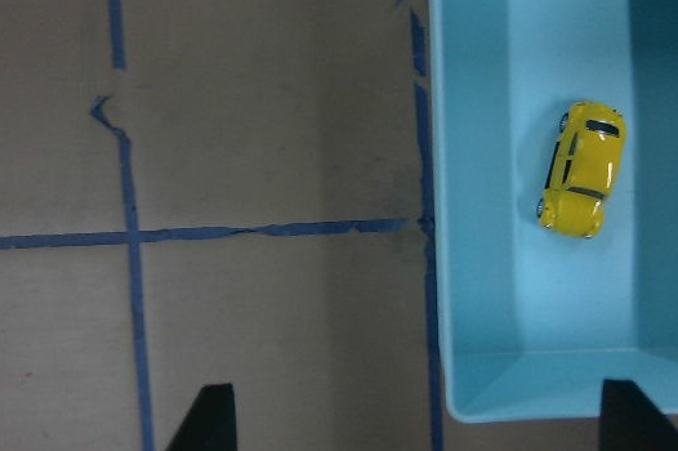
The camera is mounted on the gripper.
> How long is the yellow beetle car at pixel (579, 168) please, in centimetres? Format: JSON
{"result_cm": 10.3}
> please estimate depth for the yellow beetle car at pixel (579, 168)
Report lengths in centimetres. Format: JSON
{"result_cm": 44.1}
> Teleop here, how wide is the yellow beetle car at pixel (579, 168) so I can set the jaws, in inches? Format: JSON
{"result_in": 1.9}
